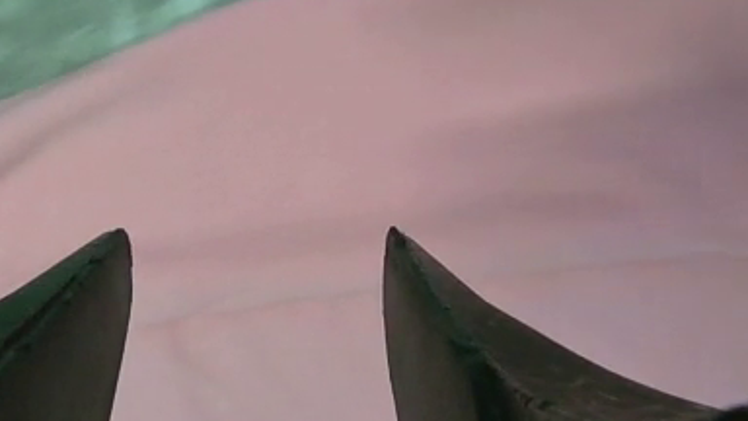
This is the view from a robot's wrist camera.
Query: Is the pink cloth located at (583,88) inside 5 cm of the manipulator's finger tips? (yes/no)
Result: No.
